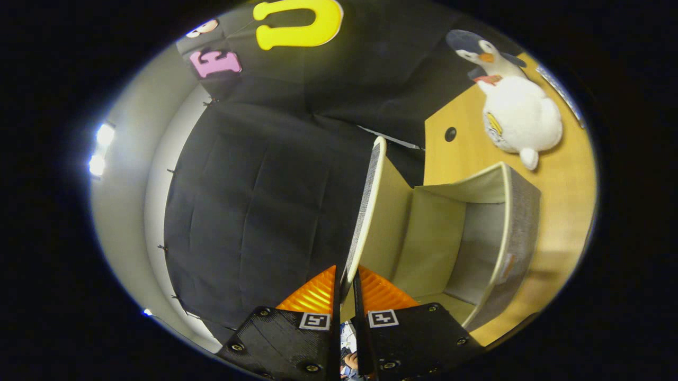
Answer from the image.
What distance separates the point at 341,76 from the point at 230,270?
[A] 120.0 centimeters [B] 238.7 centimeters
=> [A]
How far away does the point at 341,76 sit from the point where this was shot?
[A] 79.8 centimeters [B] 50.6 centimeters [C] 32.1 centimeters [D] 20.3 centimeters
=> [B]
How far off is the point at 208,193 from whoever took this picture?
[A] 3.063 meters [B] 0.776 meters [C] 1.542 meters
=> [B]
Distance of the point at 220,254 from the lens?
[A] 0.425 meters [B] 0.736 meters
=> [B]
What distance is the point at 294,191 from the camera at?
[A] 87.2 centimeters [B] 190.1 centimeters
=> [A]
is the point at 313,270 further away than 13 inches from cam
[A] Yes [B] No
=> [A]
